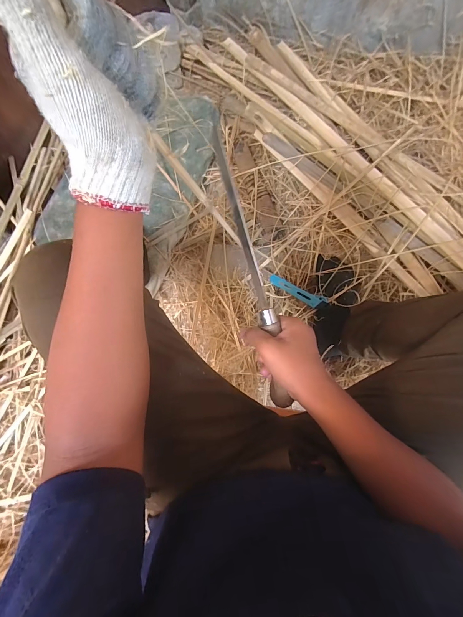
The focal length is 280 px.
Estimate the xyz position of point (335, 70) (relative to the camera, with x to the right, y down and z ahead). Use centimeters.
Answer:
(26.5, -60.6, 71.0)

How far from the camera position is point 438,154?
60.0 cm

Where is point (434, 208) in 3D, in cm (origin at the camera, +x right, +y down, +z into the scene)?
(41.3, -20.4, 56.7)

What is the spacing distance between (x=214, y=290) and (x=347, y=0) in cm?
71.9

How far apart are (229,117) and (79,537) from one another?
898 mm

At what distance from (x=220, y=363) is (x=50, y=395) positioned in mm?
525

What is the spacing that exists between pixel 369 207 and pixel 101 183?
0.57 meters

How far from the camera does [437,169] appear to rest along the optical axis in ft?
1.97

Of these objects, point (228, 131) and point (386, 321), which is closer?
point (386, 321)

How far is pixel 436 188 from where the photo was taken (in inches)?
22.49

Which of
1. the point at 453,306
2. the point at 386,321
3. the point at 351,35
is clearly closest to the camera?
the point at 453,306

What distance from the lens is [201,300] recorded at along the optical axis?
2.391ft

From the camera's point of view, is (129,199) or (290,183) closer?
(129,199)

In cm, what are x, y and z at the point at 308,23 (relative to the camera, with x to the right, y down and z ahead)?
(19.6, -72.1, 70.6)

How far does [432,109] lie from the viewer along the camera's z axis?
0.58 m

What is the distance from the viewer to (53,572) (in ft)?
0.55

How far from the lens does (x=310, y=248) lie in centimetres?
66.4

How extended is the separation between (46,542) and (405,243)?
690 mm

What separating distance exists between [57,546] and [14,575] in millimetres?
29

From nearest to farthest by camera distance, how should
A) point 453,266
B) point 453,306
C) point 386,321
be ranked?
point 453,306 < point 386,321 < point 453,266

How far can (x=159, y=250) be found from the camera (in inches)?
29.05

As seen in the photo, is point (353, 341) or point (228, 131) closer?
point (353, 341)

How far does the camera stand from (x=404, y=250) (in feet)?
1.94
